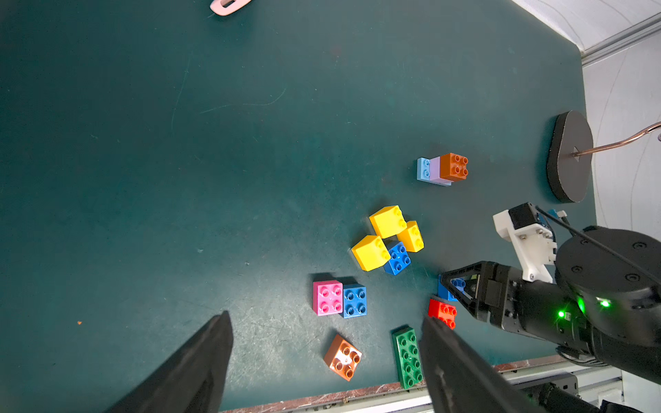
the orange brick at (x=343, y=357) z-depth (cm) = 27
the orange brick at (x=343, y=357) measured width (cm) = 4
